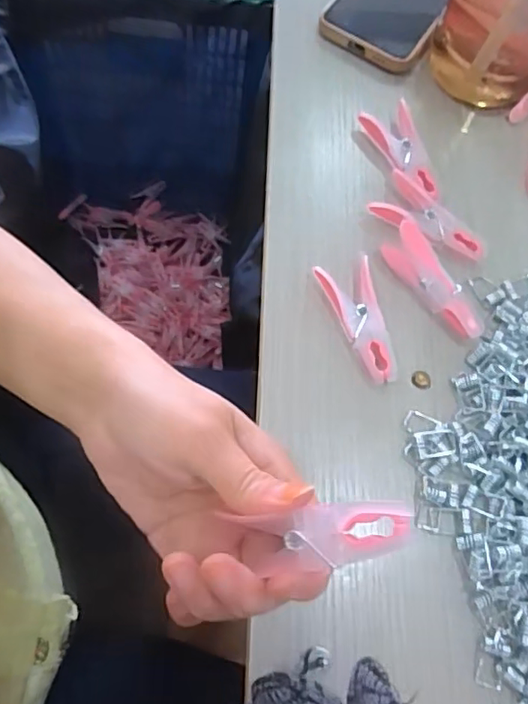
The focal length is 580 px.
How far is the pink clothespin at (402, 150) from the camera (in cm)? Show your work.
Edge pixels: (399, 101), (436, 198)
Real span ≈ 7.1 cm
Span in pixels = sqrt((436 - 399)^2 + (198 - 101)^2) = 104 px
Depth = focal length * real span / span in pixels = 580 * 7.1 / 104 = 39.6 cm
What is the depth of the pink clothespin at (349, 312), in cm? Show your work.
Edge pixels: (360, 256), (395, 379)
Real span ≈ 7.6 cm
Span in pixels = sqrt((395 - 360)^2 + (379 - 256)^2) = 128 px
Depth = focal length * real span / span in pixels = 580 * 7.6 / 128 = 34.4 cm
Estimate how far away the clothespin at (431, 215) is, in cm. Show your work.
Edge pixels: (390, 171), (481, 259)
Real span ≈ 8.1 cm
Span in pixels = sqrt((481 - 390)^2 + (259 - 171)^2) = 127 px
Depth = focal length * real span / span in pixels = 580 * 8.1 / 127 = 37.0 cm
